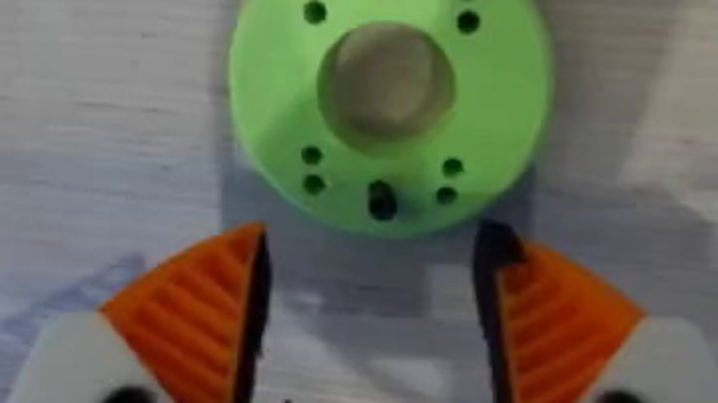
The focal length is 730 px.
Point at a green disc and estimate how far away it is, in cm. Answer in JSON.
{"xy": [391, 176], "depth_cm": 20.6}
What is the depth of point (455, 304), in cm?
24.1
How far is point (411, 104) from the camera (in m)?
0.21
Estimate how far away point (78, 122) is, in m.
0.23
